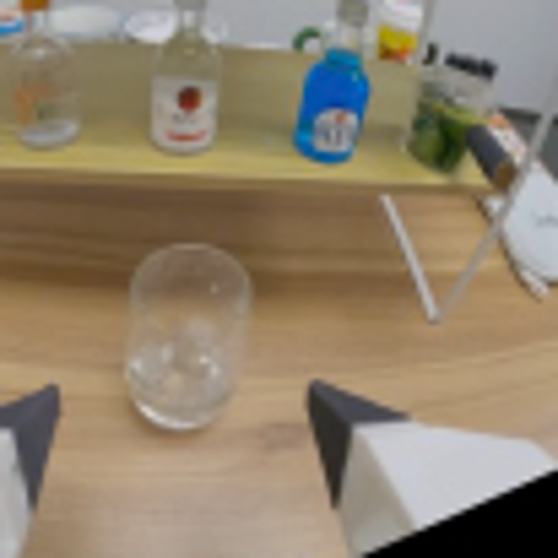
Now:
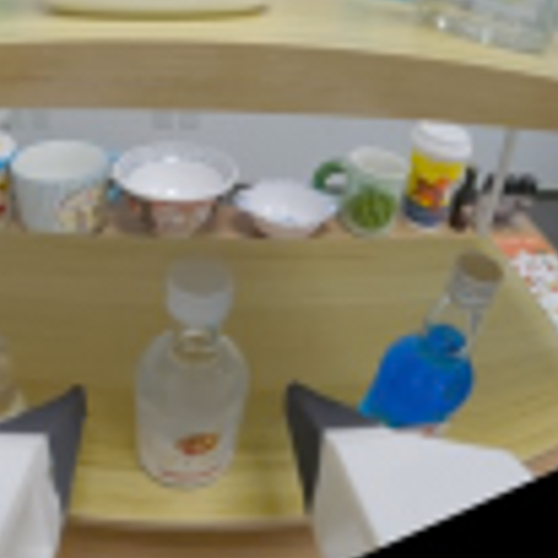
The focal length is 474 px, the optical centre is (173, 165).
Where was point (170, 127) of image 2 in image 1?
hidden
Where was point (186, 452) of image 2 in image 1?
[183, 106]
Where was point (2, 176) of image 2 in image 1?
hidden
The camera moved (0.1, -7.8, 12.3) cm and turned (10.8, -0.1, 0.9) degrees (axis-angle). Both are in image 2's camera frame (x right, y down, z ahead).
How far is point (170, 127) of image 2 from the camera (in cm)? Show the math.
Match in image 1: hidden, so can't triangulate
Depth by eye ≈ 203.4 cm
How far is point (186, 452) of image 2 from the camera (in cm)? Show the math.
Match in image 1: (183, 106)
Lens distortion: too large to triangulate
Depth by eye ≈ 13.9 cm
